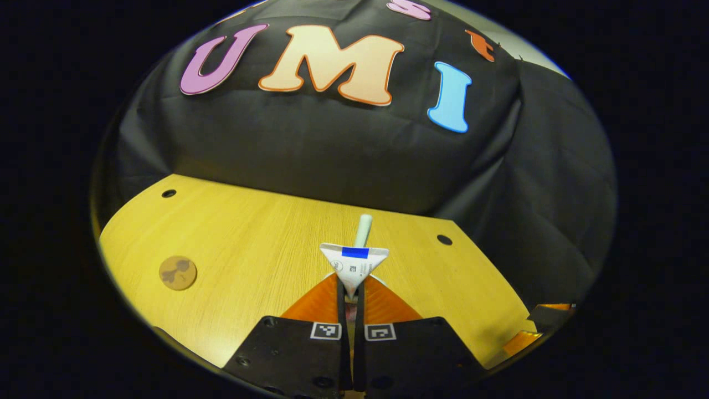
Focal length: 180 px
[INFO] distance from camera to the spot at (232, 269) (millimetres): 240
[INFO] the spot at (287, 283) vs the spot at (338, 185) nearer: spot at (287, 283)
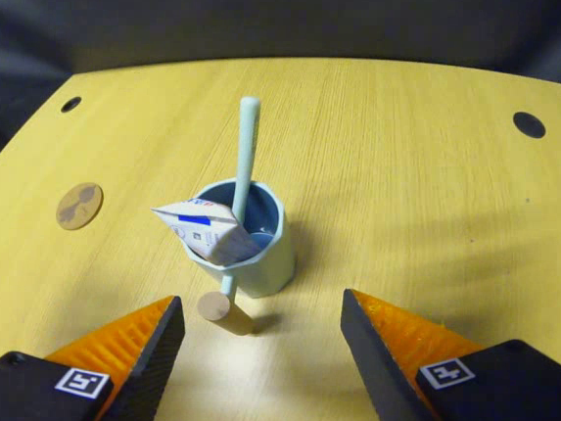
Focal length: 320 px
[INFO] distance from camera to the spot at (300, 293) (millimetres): 280
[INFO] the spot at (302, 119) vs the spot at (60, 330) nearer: spot at (60, 330)
